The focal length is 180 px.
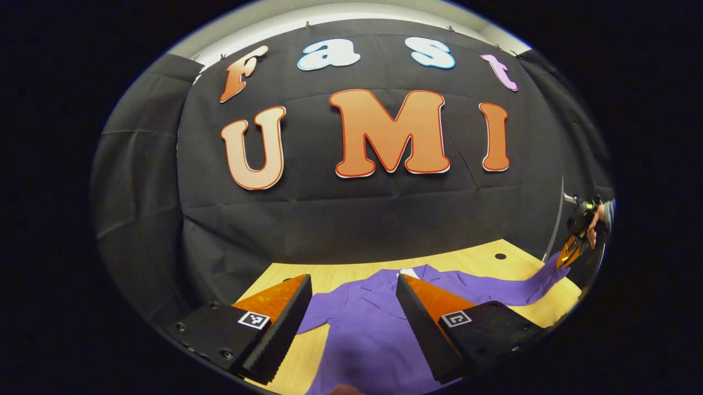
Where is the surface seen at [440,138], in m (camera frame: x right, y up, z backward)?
(0.290, 0.235, -0.481)

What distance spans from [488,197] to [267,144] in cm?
87.6

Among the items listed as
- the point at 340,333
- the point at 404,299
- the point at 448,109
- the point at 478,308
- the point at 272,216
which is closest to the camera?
the point at 478,308

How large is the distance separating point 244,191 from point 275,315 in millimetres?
677

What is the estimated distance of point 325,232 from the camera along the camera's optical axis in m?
0.662

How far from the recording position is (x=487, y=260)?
0.515 metres

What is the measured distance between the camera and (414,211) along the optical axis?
610 mm

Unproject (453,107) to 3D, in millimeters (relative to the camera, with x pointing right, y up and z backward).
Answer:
(350, 369, -439)

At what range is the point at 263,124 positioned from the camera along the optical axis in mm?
516

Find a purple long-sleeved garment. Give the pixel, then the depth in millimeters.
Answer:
[367,329], 326 millimeters

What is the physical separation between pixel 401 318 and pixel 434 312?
387mm

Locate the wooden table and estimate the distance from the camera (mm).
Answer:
[483,258], 538 mm

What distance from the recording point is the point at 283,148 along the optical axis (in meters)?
0.545

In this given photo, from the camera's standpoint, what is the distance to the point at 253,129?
1.757 ft

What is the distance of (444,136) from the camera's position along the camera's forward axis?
1.579 feet

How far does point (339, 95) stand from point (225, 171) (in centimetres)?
56.1

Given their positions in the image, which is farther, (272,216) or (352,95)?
(272,216)

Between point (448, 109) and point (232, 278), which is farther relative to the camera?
point (232, 278)

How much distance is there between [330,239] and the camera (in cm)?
67.6
